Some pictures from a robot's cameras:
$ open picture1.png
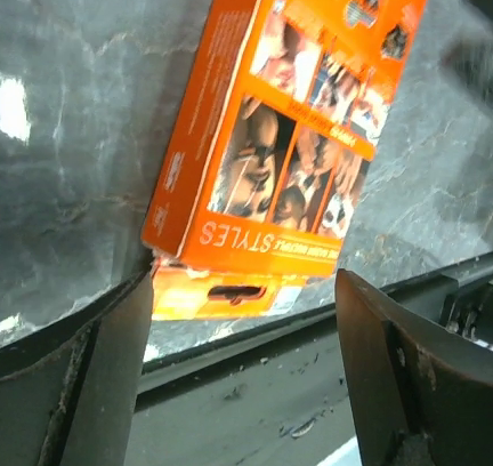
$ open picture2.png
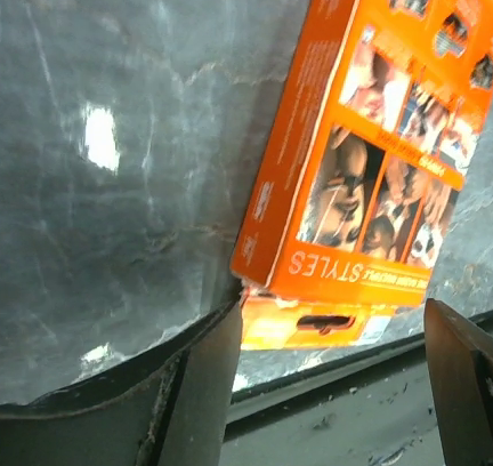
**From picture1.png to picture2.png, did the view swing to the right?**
no

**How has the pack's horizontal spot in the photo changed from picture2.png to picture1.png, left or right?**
left

